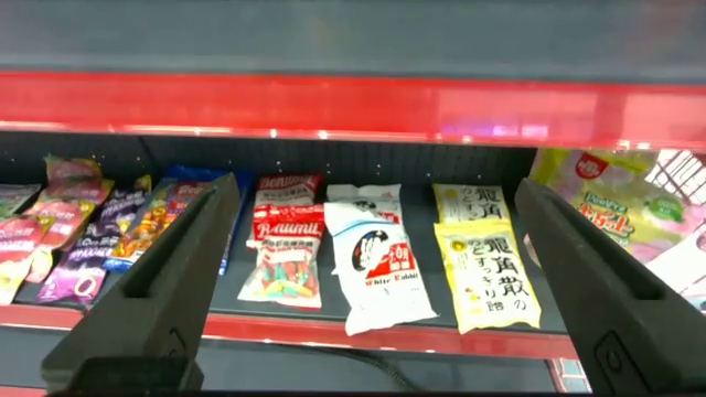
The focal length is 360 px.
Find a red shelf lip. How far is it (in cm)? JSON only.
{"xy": [383, 109], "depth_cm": 21.3}
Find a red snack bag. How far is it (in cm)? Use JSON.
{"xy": [282, 280], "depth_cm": 47.2}
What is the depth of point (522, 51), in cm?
22.0
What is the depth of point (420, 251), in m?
0.521
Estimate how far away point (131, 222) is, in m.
0.522
